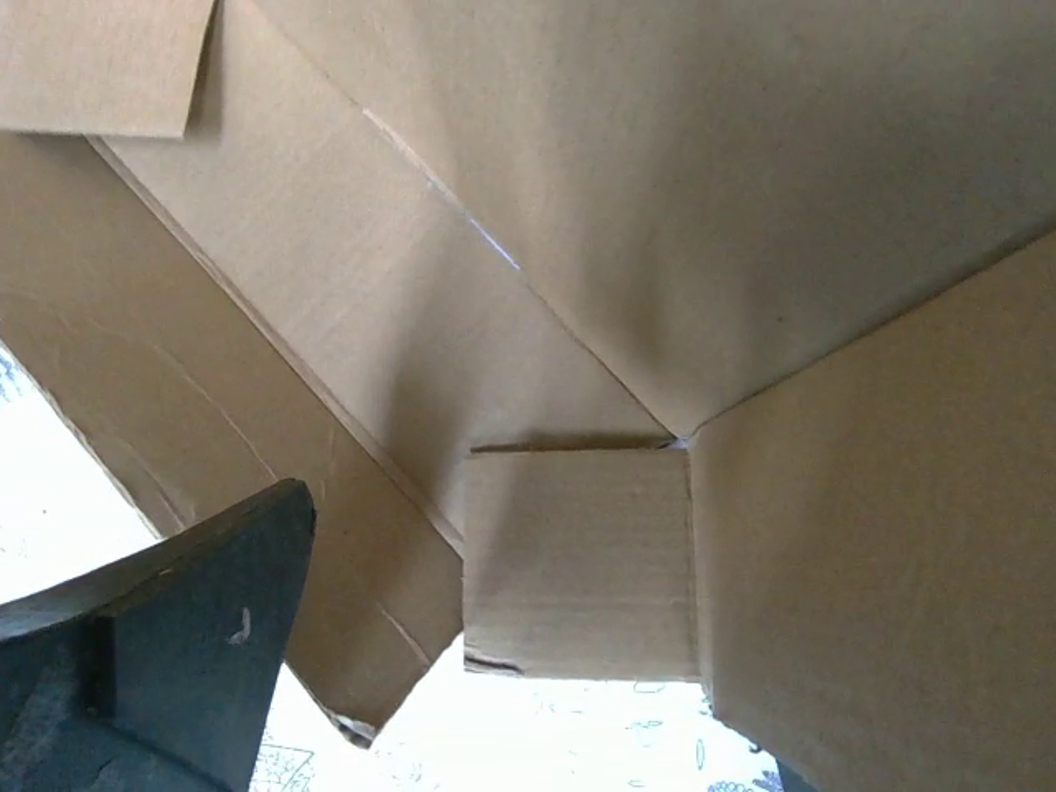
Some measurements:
how wide the brown cardboard seen at (576, 551) is, in centimetres? The brown cardboard seen at (576, 551) is approximately 4.9 centimeters in width.
What distance separates the box seen at (401, 251) from the camera, in centimetres? Seen from the camera, the box seen at (401, 251) lies at a depth of 17.3 centimeters.
